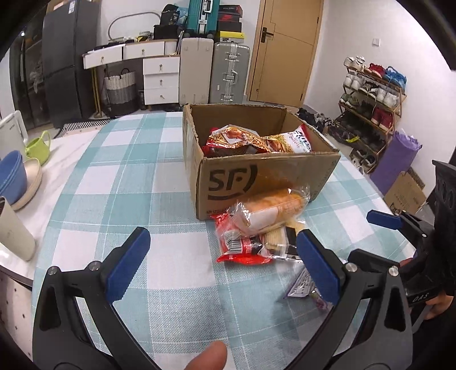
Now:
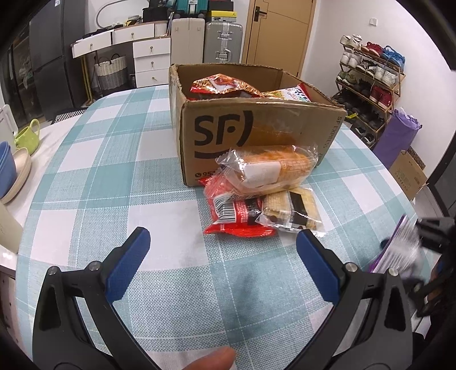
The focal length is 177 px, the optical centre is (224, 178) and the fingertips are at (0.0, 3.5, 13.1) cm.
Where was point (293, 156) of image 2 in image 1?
[288, 199]
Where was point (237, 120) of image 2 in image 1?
[244, 172]
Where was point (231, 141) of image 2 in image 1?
[239, 187]
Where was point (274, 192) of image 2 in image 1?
[272, 229]
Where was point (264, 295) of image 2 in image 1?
[261, 310]
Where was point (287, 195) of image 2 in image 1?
[284, 230]
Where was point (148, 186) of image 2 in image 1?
[164, 217]
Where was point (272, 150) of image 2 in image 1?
[271, 198]
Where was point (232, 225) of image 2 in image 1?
[239, 255]
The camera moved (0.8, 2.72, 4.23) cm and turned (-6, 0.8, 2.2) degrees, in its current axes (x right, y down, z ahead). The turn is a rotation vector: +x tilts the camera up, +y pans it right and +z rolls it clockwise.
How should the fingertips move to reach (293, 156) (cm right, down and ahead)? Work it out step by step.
Same point in image 1: (288, 199)
Lens distortion: too large to triangulate
Depth ≈ 19.0 cm
Right of the camera ≈ 7.9 cm
Down from the camera ≈ -2.5 cm
From the fingertips = (right, down, depth) - fingertips = (7.9, -2.5, 19.0) - (0.0, 3.5, 13.1) = (7.9, -6.0, 5.9) cm
Would the fingertips close on that exact spot? no
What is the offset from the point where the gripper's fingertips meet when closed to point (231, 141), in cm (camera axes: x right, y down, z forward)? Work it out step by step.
Same point in image 1: (239, 187)
Lens distortion: small
Without the rotation = (239, 187) rotated by (6, -0.8, -2.2) degrees = (236, 168)
Disparity in y = 168 - 141 = 27 px
Pixels from centre = 168 - 178 = -10 px
Depth = (focal length * move down - pixels from centre * move ahead) / disparity = (177 * 2.72 - (-10) * 4.23) / 27 = (481.44 - (-42.3)) / 27 = 523.74 / 27 = 19.4 cm
Right of the camera = (x - centre x) * depth / focal length = (231 - 224) * 19.4 / 177 = 0.8 cm
Down from the camera = (y - centre y) * depth / focal length = (141 - 178) * 19.4 / 177 = -4.1 cm
From the fingertips = (right, down, depth) - fingertips = (0.8, -4.1, 19.4) - (0.0, 3.5, 13.1) = (0.8, -7.6, 6.3) cm
Would the fingertips close on that exact spot? no
